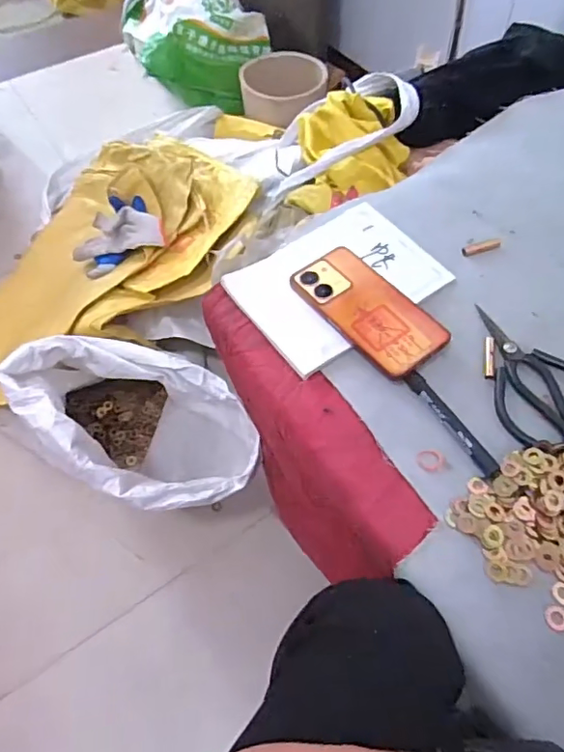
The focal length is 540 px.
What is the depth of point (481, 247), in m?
0.603
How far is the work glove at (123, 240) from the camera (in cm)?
104.9
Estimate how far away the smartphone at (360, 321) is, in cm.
55.2
